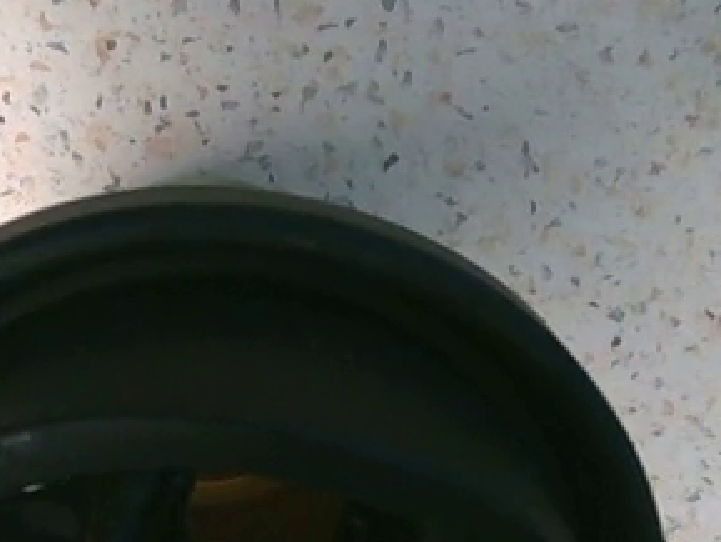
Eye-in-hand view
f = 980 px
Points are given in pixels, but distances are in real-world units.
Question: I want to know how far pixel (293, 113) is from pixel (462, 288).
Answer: 109 millimetres.

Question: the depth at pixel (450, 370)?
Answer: 86 millimetres.

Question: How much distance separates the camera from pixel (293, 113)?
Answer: 187 millimetres.

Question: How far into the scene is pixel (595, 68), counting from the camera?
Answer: 195 millimetres.

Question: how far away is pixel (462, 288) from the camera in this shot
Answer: 85 millimetres.

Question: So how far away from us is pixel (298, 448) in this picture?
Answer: 68 millimetres.

